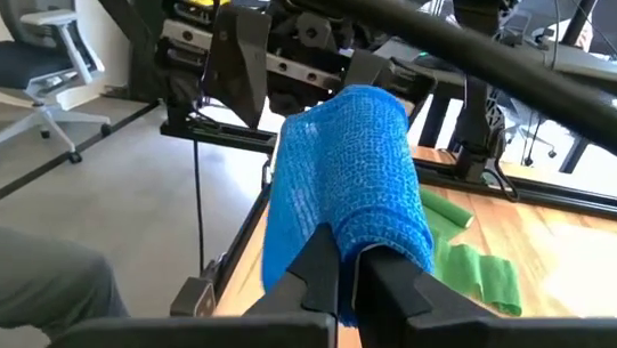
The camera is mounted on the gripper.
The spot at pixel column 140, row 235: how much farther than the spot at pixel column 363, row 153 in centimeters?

Approximately 143.9 centimetres.

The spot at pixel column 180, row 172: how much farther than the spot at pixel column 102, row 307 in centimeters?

Approximately 134.0 centimetres.

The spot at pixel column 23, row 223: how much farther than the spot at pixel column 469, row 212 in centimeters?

Approximately 91.5 centimetres.

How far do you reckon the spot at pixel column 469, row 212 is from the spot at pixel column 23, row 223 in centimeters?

Approximately 173.2 centimetres.

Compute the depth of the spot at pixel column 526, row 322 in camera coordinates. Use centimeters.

Approximately 3.5 centimetres.

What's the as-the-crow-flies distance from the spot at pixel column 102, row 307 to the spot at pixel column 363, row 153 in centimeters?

Approximately 72.7 centimetres.

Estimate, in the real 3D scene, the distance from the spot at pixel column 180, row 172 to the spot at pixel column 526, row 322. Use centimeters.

Approximately 209.7 centimetres.

